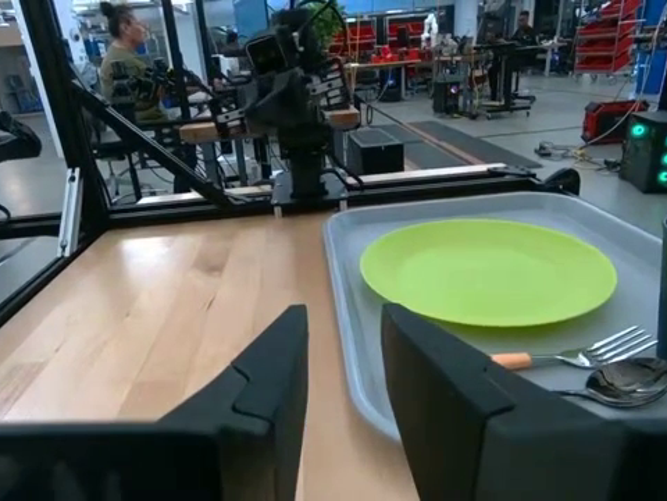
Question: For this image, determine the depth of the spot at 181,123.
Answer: Approximately 81.2 inches.

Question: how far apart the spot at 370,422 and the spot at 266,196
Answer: Approximately 20.7 inches.

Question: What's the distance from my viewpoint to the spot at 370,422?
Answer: Approximately 11.2 inches.

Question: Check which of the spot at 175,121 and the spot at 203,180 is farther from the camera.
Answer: The spot at 175,121.

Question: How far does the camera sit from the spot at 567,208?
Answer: Approximately 24.4 inches.

